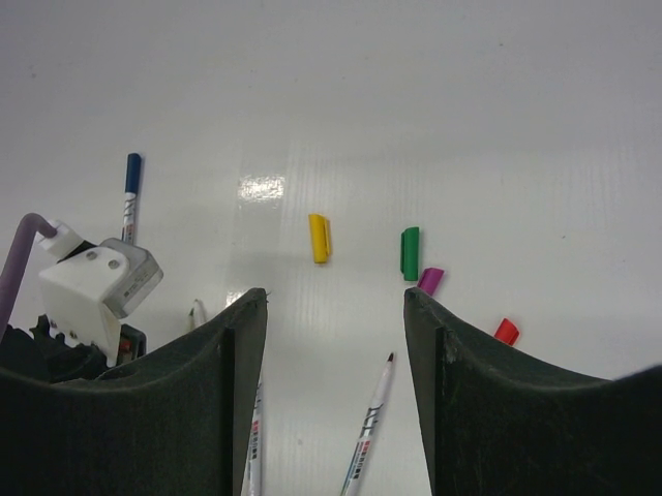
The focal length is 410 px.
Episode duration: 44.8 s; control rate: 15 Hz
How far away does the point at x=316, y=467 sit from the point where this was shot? 32.0 centimetres
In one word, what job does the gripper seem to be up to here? Sorting
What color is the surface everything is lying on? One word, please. White
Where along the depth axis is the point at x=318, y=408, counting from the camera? 32.6 centimetres
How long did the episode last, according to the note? The episode lasted 44.8 seconds.
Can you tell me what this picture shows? A black two-fingered gripper is held over a pale, shiny surface with several markers and colored caps scattered on it, and a white device with a purple cable is at the left.
